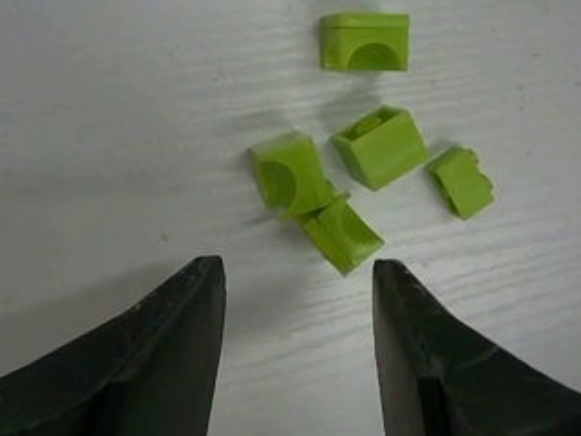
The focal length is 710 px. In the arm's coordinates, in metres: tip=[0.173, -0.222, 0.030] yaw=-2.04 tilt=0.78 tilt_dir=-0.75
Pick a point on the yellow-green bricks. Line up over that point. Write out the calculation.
Yellow-green bricks: at (379, 145)
Spot straight below the gripper: (283, 248)
Gap right in the picture ≈ 0.019 m
Gap up in the picture ≈ 0.025 m
Picture right, in the arm's axes = (cos(yaw), sin(yaw)) = (cos(-2.04), sin(-2.04)) = (-0.452, -0.892)
Picture up, in the arm's axes = (-sin(yaw), cos(yaw)) = (0.892, -0.452)
Move = gap right * picture right + gap up * picture up = 0.019 * (-0.452, -0.892) + 0.025 * (0.892, -0.452) = (0.014, -0.028) m
New position = tip + move = (0.173, -0.222) + (0.014, -0.028) = (0.187, -0.250) m
Distance to move = sqrt(0.014^2 + (-0.028)^2) = 0.031 m
Already lined up (within 0.02 m)? 0.031 >= 0.02, so no
